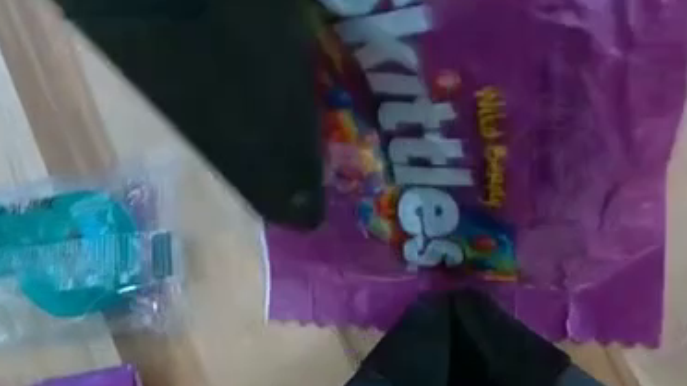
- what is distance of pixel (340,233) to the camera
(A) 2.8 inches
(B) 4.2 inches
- (B) 4.2 inches
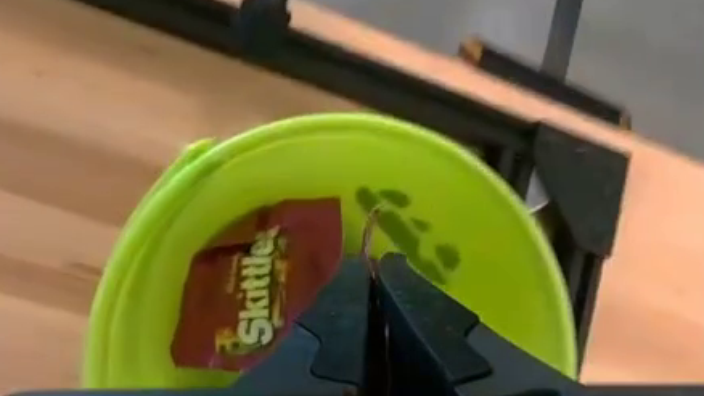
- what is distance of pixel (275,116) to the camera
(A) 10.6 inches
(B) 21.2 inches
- (A) 10.6 inches
